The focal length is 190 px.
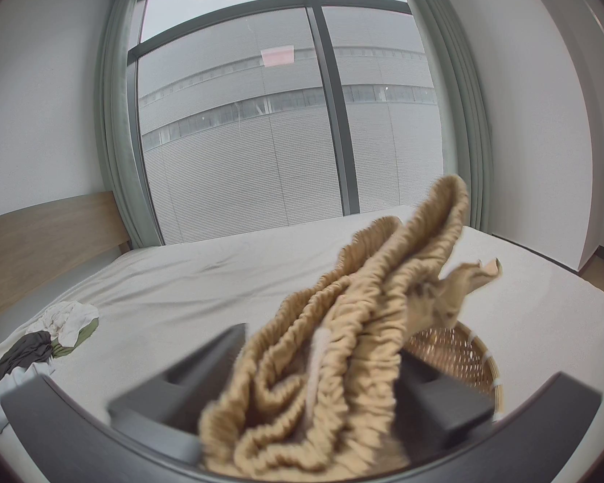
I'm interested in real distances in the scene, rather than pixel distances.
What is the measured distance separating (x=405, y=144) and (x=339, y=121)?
44.6 centimetres

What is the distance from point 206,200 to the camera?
1.14m

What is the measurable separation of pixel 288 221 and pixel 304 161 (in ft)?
1.31

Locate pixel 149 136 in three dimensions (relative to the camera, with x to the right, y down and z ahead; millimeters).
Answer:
(-1114, -739, 993)

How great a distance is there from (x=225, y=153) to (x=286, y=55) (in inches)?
31.11

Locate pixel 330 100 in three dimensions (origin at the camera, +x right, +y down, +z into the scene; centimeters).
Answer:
(17.6, -83.2, 93.4)

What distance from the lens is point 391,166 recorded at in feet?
3.39

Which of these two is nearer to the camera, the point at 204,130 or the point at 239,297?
the point at 239,297

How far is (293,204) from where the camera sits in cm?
118.9

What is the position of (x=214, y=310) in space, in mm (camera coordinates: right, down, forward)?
(-207, 165, 411)

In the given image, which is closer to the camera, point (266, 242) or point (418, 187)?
point (266, 242)

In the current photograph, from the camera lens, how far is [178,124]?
3.245ft

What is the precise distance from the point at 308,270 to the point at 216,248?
22.44 inches

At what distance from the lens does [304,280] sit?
488 millimetres

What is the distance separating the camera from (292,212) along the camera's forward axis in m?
1.20

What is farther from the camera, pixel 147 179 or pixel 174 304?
pixel 147 179

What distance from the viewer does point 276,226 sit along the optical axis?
1215 millimetres

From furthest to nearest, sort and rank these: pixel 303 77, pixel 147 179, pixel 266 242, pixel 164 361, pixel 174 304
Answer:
pixel 147 179 > pixel 303 77 > pixel 266 242 > pixel 174 304 > pixel 164 361

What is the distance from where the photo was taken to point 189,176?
3.592 ft

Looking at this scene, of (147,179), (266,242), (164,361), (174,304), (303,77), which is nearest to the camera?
(164,361)

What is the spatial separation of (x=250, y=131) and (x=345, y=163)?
0.63 meters

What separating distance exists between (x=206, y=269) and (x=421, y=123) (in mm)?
1440

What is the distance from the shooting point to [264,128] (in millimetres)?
1044
